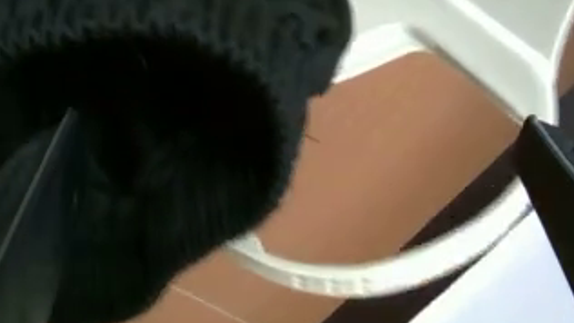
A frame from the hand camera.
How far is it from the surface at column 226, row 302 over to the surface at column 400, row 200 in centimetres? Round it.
24
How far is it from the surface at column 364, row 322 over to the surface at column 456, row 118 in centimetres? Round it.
29
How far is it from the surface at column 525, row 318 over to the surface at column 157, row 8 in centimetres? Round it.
63
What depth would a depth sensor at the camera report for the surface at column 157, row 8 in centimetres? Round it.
13
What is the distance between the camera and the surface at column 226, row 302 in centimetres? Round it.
71
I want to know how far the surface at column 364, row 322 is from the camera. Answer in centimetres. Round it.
77
